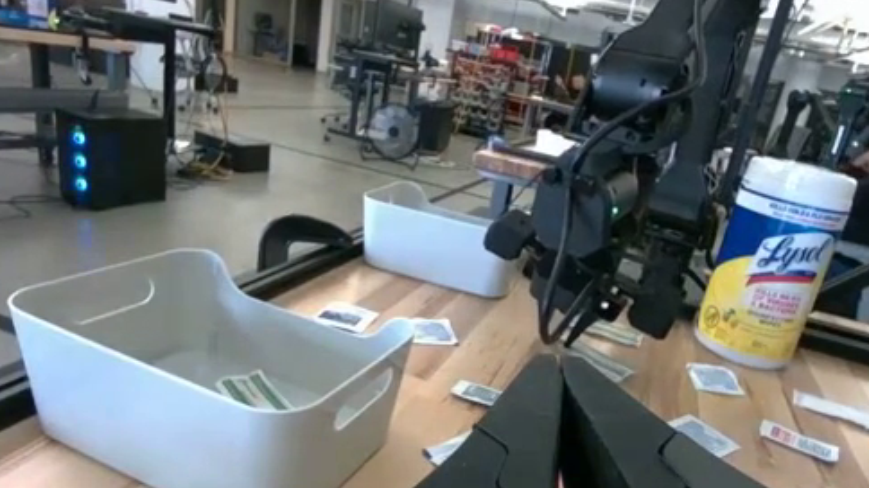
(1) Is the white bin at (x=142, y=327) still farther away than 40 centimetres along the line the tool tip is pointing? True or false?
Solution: False.
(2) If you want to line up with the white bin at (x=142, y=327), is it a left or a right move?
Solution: Left.
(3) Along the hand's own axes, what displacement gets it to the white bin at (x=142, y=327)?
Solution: Left 26.3 centimetres, down 10.2 centimetres, forward 26.5 centimetres.
